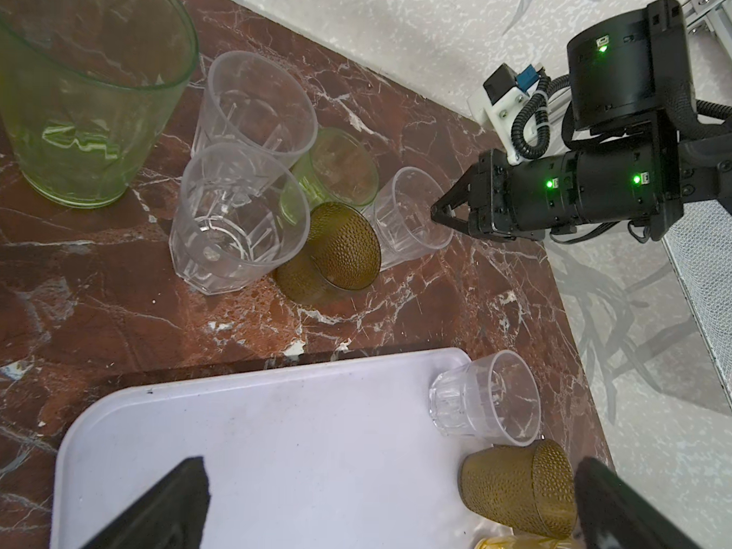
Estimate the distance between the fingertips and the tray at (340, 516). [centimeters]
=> 25.2 centimeters.
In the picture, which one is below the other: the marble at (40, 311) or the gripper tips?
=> The gripper tips.
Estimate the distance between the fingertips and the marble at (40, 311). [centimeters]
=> 25.7 centimeters.
